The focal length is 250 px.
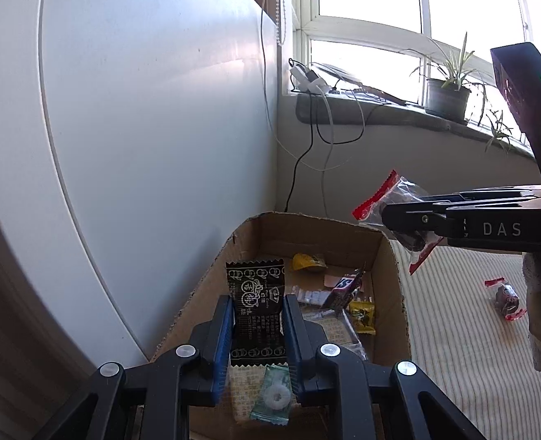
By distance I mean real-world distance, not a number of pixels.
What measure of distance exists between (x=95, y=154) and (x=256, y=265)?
104 mm

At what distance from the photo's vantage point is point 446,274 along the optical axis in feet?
0.985

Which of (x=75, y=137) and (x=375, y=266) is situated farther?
(x=375, y=266)

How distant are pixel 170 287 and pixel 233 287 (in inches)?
4.46

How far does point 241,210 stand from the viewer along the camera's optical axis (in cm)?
39.7

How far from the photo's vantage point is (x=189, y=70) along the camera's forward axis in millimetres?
190

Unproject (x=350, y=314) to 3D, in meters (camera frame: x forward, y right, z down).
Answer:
(0.241, 0.084, 0.096)

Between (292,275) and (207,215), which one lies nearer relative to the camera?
(207,215)

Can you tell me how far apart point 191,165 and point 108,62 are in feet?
0.429

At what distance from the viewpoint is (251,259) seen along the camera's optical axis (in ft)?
1.038

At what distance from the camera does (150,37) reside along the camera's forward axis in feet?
0.418

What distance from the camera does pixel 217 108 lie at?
10.43 inches

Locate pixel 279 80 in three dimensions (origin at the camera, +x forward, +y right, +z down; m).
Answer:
(0.592, 0.026, -0.363)

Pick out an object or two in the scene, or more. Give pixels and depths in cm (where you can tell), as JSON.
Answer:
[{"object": "small red-edged packet", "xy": [506, 299]}, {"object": "black snack packet", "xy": [256, 305], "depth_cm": 11.3}, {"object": "potted plant", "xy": [448, 91], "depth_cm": 51.8}, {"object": "striped cloth", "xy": [469, 334]}, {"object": "windowsill", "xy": [366, 107], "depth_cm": 57.9}, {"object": "green ring candy", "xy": [273, 396]}]

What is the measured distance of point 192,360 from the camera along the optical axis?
0.070m

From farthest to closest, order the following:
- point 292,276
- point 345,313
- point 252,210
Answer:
point 252,210 > point 292,276 > point 345,313

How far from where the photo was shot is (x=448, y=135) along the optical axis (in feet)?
1.805

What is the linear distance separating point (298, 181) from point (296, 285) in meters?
0.435
